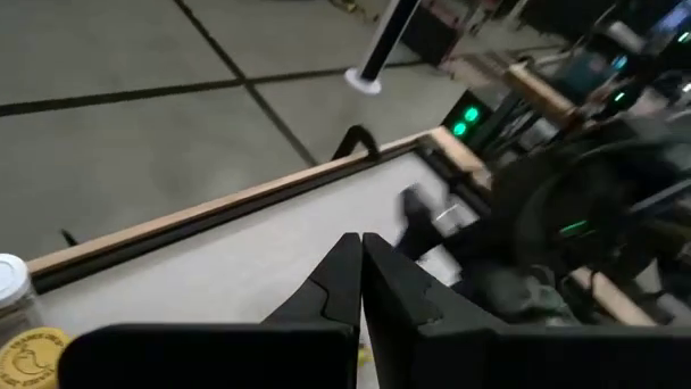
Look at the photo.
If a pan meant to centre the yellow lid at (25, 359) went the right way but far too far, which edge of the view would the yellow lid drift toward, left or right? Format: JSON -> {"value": "right"}
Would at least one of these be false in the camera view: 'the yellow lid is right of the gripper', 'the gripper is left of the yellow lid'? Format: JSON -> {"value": "yes"}
